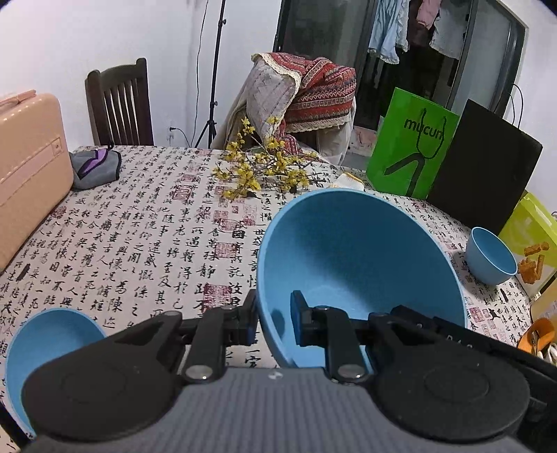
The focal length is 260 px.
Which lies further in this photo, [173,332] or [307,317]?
[307,317]

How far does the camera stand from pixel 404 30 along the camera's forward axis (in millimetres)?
1715

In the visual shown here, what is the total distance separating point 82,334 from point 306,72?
108.9 centimetres

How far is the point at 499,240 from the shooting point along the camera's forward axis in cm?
45.6

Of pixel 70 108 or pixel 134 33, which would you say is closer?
pixel 70 108

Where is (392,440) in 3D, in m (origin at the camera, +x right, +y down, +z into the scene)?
(0.023, 0.041, 0.034)

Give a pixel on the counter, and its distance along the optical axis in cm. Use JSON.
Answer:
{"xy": [139, 237], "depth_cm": 39.5}

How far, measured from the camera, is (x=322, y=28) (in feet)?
4.846

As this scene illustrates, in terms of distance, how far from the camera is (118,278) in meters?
0.326

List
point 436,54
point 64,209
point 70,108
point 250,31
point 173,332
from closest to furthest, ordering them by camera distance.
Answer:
point 173,332 → point 64,209 → point 70,108 → point 250,31 → point 436,54

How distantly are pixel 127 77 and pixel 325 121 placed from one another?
0.865 m

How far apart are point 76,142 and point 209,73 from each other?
114.2 cm

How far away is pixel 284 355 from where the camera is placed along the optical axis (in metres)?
0.098

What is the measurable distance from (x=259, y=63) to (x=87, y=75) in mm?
722

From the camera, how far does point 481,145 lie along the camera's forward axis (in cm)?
49.5

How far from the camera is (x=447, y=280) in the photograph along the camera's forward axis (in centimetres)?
16.0

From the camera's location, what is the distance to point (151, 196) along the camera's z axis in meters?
0.485

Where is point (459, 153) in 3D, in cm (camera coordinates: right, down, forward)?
(48.8, -20.7, 54.4)
